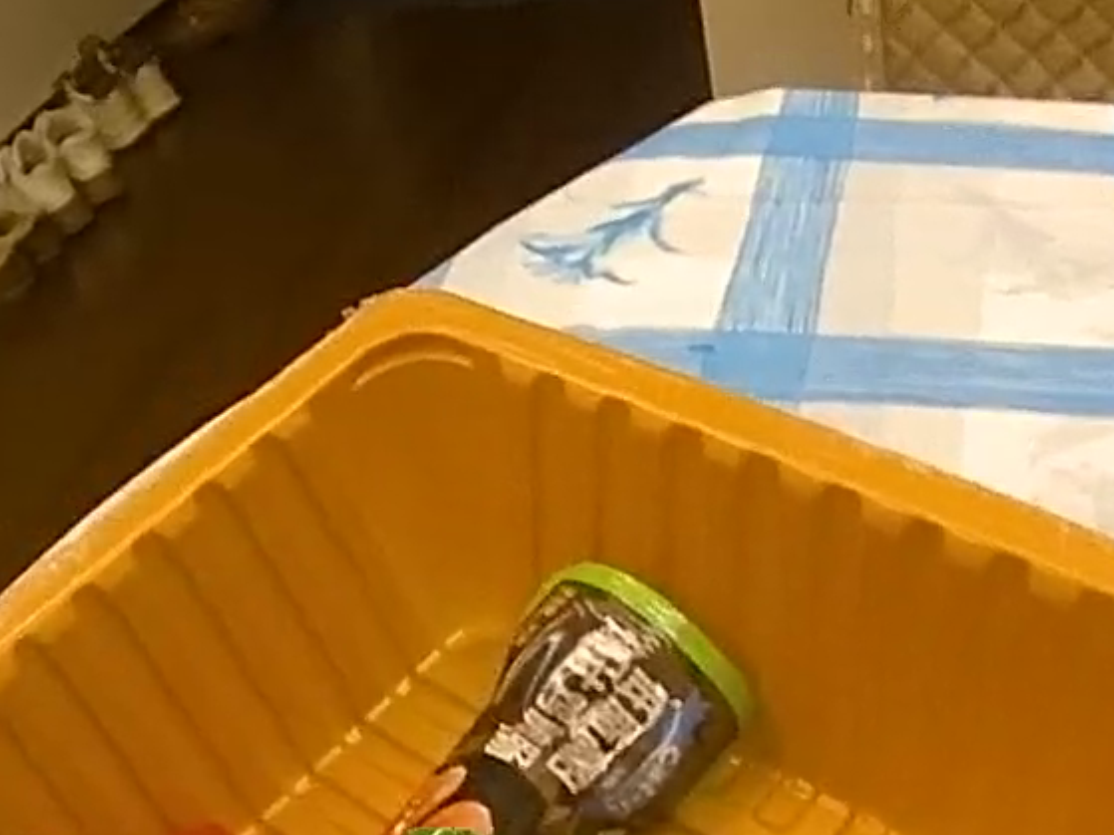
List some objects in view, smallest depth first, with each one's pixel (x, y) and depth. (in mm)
- white shoe: [68, 124], 2126 mm
- white shoe: [96, 78], 2234 mm

